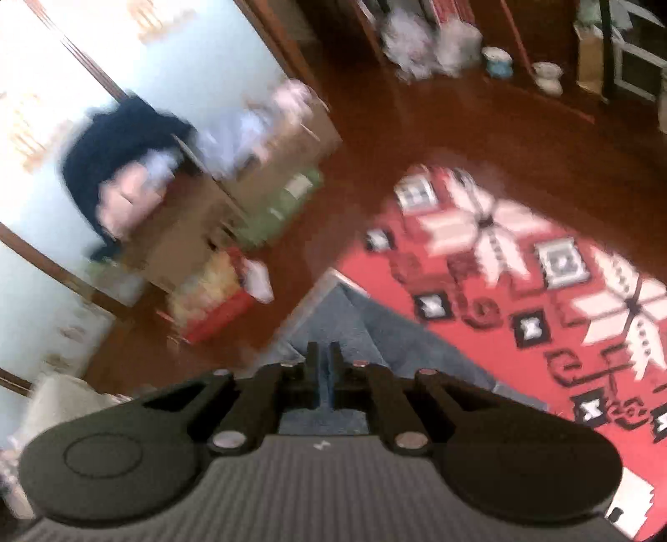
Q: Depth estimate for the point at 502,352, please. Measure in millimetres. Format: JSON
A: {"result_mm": 163}
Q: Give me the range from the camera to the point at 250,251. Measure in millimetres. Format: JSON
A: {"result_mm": 1070}
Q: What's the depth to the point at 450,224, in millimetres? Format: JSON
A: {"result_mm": 219}
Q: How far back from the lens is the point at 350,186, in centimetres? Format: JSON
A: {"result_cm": 103.3}
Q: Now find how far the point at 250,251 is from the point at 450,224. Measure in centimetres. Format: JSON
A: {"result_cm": 92.0}
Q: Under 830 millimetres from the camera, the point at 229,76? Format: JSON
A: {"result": false}
